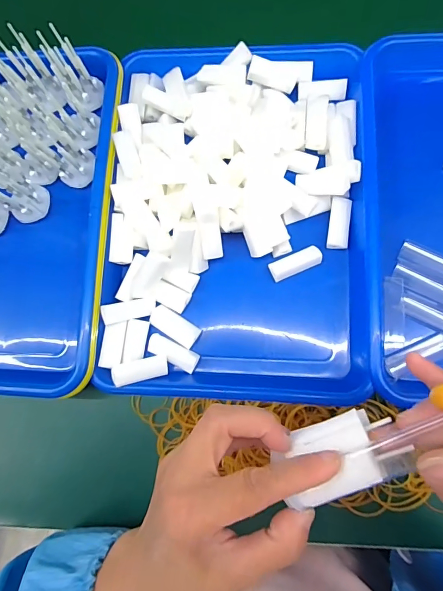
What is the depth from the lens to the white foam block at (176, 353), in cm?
33.6
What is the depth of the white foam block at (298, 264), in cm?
34.4
